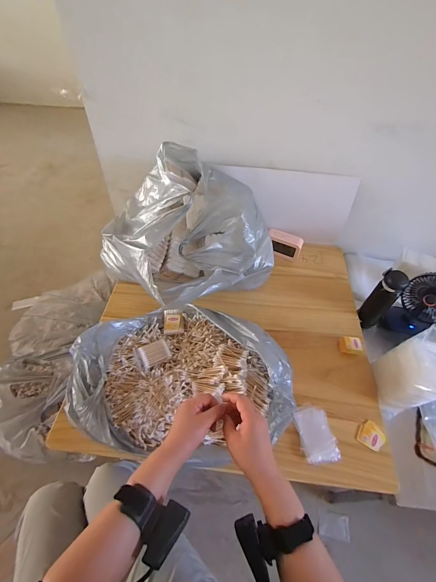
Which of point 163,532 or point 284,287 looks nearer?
point 163,532

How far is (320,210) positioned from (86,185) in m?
1.866

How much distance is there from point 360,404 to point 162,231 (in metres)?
0.656

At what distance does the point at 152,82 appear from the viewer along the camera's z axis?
2.590 ft

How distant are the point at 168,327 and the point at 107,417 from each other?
0.863 ft

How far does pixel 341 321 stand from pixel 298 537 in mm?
599

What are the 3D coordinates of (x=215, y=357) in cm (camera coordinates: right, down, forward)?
(-0.6, 16.4, 69.1)

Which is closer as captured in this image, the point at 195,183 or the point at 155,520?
the point at 155,520

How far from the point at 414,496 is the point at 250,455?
526 millimetres

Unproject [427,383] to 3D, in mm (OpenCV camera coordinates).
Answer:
(432, 191, 579)

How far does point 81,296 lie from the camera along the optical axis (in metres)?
1.306

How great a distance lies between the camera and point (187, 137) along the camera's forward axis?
88.3 cm

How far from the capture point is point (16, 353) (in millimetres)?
1218

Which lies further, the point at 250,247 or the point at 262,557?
the point at 250,247

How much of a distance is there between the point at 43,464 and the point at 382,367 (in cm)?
118.8

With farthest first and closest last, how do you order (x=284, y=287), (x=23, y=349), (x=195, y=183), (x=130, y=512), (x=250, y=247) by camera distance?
(x=23, y=349) → (x=284, y=287) → (x=195, y=183) → (x=250, y=247) → (x=130, y=512)

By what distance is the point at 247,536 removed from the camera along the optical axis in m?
0.386

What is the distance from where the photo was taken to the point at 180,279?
2.822ft

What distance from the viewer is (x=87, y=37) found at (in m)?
0.695

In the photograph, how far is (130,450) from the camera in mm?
586

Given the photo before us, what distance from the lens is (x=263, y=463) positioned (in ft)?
1.387

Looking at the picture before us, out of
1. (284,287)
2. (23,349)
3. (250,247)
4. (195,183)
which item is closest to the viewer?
(250,247)

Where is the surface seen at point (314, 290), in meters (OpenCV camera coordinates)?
(0.328, -0.001, 0.951)
